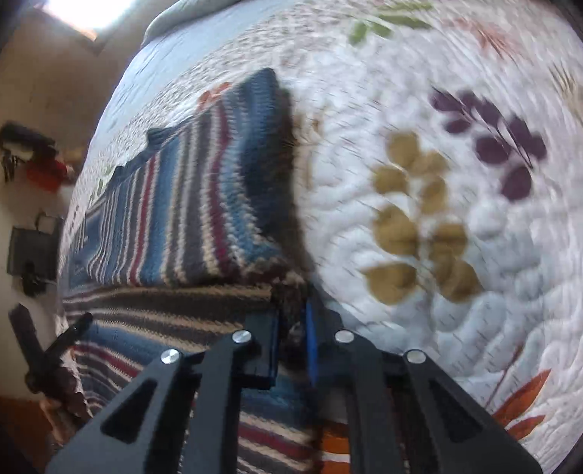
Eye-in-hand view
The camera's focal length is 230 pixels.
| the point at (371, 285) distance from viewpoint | 4 in. |
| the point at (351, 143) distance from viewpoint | 5 in. |
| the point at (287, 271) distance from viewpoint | 4 in. |
